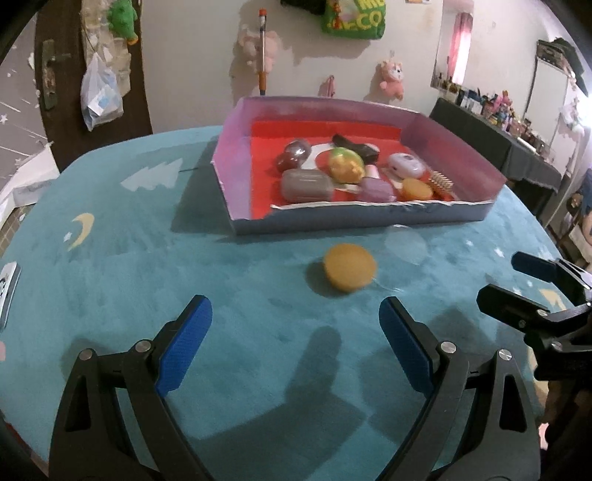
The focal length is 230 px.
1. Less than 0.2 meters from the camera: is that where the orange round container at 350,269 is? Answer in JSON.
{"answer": true}
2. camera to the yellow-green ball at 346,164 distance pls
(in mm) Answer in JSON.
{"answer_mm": 224}
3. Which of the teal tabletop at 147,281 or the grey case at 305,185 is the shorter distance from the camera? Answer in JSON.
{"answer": "teal tabletop"}
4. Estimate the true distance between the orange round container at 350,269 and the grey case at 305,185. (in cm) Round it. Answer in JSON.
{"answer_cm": 9}
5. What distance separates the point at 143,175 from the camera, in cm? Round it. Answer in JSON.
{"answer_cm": 25}
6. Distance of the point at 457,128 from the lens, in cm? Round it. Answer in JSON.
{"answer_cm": 101}
